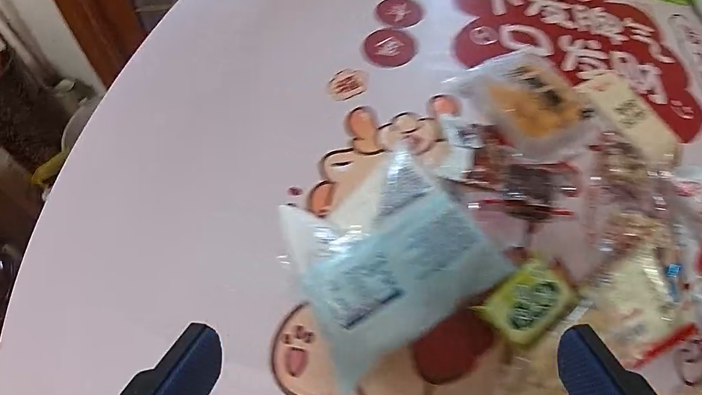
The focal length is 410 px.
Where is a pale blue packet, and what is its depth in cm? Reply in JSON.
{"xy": [426, 259], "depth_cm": 25.0}
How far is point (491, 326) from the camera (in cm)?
26.8
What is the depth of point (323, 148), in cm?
33.5
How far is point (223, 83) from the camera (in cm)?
37.3
